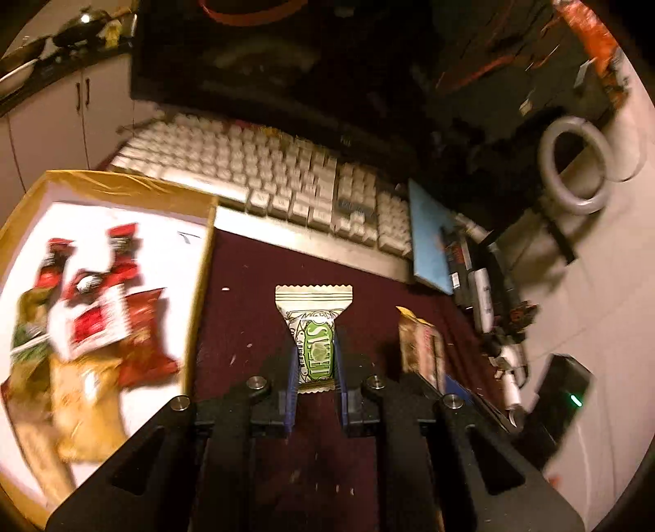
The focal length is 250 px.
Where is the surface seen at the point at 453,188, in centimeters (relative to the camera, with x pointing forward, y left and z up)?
(37.5, -23.7, 14.0)

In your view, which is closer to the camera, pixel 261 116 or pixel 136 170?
pixel 136 170

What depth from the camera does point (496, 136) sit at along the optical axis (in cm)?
26.8

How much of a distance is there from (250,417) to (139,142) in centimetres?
35.0

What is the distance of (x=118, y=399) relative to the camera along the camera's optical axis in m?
0.121

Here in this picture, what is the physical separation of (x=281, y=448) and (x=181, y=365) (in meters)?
0.100

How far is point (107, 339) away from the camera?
0.407ft

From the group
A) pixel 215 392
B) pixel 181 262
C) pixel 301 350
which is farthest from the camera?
pixel 181 262

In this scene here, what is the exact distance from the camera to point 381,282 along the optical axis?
0.999ft

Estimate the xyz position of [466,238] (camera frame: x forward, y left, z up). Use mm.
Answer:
(394, -269, 56)

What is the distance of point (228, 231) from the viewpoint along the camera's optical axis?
0.844 feet

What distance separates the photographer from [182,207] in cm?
22.7

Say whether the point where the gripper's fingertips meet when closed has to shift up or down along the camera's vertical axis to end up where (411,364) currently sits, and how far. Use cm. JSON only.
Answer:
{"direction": "down", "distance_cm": 4.1}

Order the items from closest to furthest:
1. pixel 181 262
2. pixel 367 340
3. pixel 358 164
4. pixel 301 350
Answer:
1. pixel 301 350
2. pixel 181 262
3. pixel 367 340
4. pixel 358 164

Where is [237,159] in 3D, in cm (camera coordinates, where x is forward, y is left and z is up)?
(28.4, 9.9, 13.8)

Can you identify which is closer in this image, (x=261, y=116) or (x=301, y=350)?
(x=301, y=350)

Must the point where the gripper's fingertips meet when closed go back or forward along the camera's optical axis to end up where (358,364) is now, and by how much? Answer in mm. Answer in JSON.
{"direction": "back", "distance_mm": 41}

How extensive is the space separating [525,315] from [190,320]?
40.5 cm

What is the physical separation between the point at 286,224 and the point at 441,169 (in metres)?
0.267

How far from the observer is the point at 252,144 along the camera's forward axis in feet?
1.004

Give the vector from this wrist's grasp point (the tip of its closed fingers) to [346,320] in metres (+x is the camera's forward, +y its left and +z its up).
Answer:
(0.122, -0.031, -0.017)

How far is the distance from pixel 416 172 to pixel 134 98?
48.2 cm

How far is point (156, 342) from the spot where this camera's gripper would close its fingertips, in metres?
0.108

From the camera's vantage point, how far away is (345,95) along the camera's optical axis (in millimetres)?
275

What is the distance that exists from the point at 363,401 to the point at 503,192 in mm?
465

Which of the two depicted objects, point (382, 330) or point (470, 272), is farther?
point (470, 272)

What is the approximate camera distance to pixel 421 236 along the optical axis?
330 millimetres
